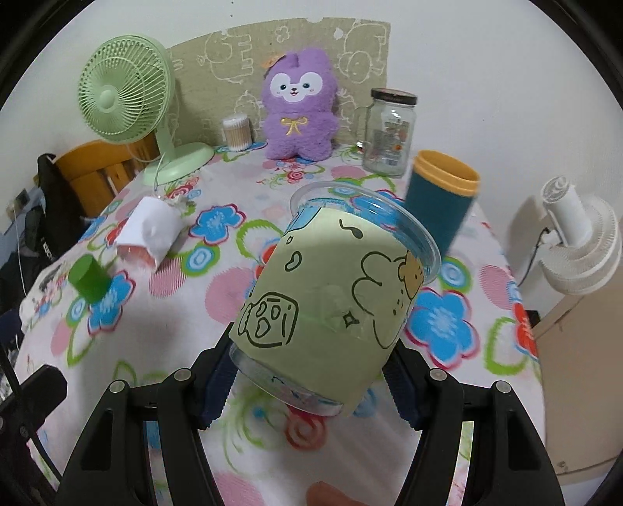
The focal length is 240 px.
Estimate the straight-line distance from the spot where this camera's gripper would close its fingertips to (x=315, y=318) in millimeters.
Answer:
64

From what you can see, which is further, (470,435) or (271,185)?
(271,185)

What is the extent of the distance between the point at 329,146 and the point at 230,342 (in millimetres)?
399

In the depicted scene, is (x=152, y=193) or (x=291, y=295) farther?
(x=152, y=193)

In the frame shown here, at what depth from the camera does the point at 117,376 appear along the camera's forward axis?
160 mm

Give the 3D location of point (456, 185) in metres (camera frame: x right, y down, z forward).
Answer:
(0.121, -0.066, 0.163)

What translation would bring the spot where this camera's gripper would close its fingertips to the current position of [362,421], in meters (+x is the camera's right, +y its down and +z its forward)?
(0.038, 0.078, 0.017)

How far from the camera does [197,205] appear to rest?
0.331 metres

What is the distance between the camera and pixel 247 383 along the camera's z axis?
6.62 inches

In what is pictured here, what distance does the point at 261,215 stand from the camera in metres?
0.303

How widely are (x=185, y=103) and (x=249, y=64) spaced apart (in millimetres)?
188

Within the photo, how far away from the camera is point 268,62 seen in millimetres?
331

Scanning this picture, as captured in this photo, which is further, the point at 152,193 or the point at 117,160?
the point at 117,160

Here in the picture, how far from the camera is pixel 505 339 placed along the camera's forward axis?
0.174 meters

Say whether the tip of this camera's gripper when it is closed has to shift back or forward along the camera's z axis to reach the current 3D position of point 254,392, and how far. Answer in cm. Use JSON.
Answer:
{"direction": "forward", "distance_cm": 3.4}

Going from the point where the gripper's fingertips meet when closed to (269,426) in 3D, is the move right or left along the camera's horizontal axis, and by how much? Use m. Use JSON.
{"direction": "left", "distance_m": 0.031}

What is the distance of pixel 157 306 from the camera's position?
215 mm

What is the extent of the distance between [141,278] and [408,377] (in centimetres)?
29.3

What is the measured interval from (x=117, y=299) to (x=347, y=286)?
0.947 ft

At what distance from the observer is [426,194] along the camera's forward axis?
0.187m

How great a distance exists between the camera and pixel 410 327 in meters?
0.195

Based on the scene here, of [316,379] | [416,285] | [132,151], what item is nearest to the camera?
[316,379]

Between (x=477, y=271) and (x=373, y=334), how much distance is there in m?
0.241

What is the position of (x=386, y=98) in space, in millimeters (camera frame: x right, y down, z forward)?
(112, -242, 273)

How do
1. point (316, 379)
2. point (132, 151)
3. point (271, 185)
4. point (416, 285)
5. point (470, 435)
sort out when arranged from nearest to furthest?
point (316, 379)
point (416, 285)
point (470, 435)
point (271, 185)
point (132, 151)

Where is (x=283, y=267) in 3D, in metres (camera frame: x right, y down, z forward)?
(-0.009, 0.001, 0.081)

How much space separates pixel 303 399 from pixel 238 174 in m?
0.396
